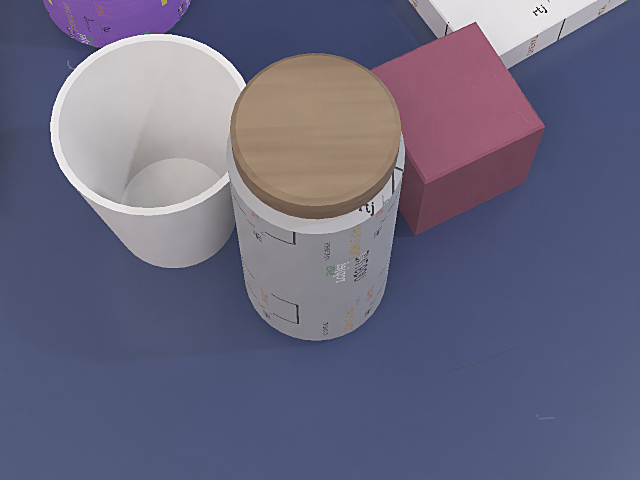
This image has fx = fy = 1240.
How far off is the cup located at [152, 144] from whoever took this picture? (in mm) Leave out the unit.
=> 552
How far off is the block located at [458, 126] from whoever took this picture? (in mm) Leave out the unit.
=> 511
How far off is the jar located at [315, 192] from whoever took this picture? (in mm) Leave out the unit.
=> 403
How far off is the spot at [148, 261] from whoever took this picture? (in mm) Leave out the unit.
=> 545
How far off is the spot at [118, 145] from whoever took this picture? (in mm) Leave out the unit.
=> 536
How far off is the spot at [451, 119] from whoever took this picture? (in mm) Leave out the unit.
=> 512
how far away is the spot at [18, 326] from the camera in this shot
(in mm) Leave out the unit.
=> 538
